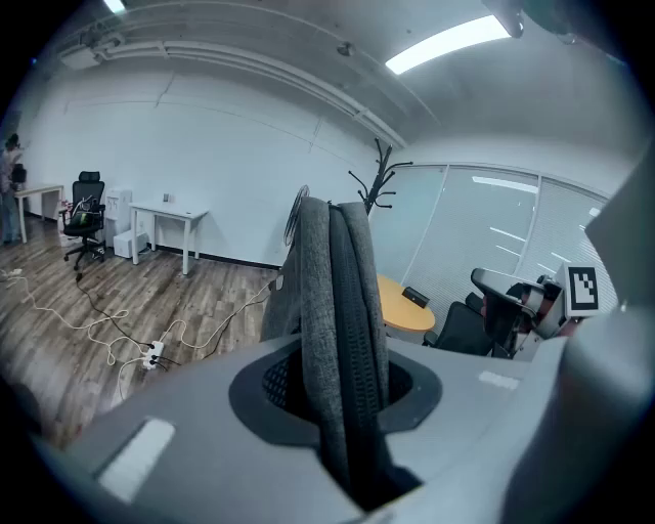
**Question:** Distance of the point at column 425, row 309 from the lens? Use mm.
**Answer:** ~1199mm

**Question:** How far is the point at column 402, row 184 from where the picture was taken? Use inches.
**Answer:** ~82.0in

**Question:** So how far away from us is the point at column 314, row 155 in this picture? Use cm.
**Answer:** ~202.0cm

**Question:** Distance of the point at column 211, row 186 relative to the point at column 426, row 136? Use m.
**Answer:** ~3.137m

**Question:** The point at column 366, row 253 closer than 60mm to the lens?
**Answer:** no

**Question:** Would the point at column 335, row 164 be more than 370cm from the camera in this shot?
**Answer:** no

